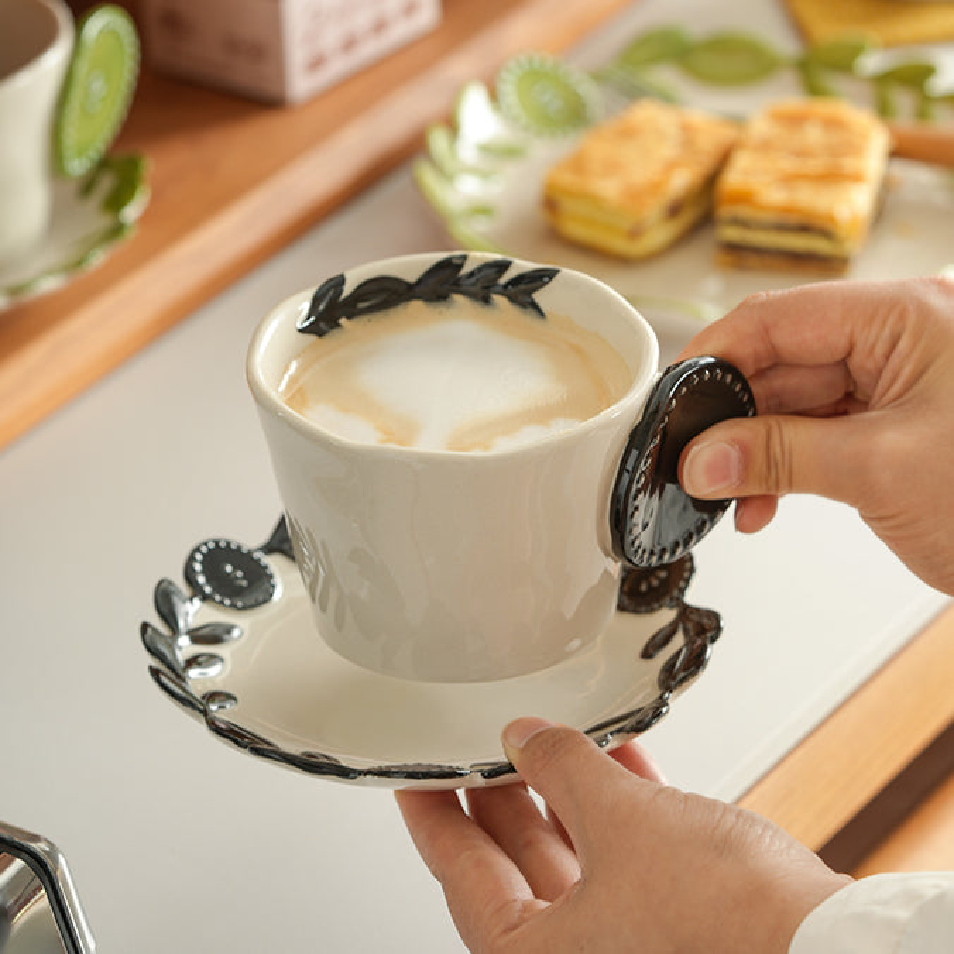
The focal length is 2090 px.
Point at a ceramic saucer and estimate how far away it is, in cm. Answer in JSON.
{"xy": [398, 720], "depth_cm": 50.8}
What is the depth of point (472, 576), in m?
0.49
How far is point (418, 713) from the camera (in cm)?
50.9
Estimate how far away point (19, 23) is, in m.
0.71
